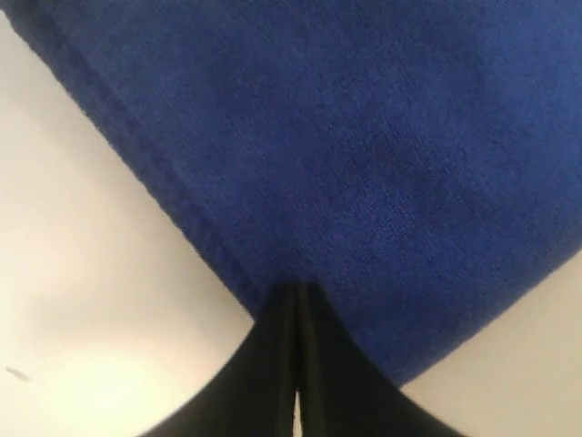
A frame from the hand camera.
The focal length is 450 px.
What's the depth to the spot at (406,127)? roughly 5.1 in
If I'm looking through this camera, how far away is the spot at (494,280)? roughly 5.4 in
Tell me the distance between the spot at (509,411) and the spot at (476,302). roughly 1.9 in
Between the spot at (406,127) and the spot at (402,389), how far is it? roughly 3.4 in
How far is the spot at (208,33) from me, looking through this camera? roughly 4.5 in
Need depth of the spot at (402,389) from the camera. roughly 5.9 in
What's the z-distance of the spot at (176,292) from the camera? roughly 5.3 in
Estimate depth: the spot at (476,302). roughly 5.3 in
